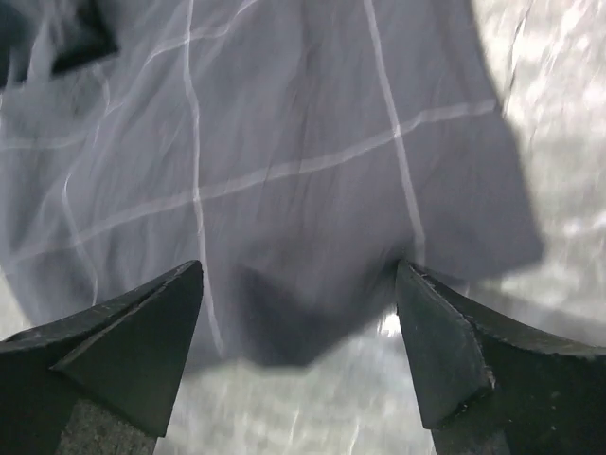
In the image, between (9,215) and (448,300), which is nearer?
(448,300)

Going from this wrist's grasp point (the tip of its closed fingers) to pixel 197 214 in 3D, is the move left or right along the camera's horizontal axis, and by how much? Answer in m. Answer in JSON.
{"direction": "left", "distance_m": 0.047}

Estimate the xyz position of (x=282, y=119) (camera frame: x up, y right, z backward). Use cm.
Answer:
(4.8, -1.3, -16.7)

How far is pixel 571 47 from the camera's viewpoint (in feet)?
0.45

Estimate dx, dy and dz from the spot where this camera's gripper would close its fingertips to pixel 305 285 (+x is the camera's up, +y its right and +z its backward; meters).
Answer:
(-0.006, 0.003, -0.005)

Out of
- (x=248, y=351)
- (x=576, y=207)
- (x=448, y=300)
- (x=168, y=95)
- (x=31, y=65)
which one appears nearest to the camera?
(x=448, y=300)

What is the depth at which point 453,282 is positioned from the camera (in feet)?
0.48

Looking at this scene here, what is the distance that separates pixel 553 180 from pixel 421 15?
0.286 ft

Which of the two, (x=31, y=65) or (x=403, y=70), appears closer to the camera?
(x=403, y=70)

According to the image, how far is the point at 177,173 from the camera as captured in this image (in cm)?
17.9

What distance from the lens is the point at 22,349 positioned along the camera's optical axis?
6.3 cm

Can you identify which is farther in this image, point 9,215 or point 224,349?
point 9,215

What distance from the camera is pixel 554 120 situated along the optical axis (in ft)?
0.46

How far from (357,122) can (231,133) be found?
59 mm

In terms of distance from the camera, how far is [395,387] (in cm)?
17.0

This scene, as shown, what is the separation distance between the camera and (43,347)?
66 millimetres

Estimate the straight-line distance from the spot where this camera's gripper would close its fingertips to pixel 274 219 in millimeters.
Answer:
26

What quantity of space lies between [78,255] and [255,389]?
0.13 metres

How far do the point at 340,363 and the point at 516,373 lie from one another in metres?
0.13

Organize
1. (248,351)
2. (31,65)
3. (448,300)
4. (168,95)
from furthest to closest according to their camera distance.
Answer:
(31,65) > (168,95) > (248,351) > (448,300)

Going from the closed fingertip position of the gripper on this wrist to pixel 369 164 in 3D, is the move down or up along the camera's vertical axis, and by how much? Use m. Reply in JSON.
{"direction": "up", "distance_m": 0.043}

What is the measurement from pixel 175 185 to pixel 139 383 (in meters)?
0.10

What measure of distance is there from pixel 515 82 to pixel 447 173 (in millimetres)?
47

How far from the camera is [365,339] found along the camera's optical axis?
177 millimetres

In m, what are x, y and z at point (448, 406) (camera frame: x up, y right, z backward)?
(-0.046, 0.035, -0.094)

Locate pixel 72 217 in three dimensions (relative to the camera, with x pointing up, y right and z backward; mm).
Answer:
(5, -138, -213)

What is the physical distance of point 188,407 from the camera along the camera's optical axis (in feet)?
0.77
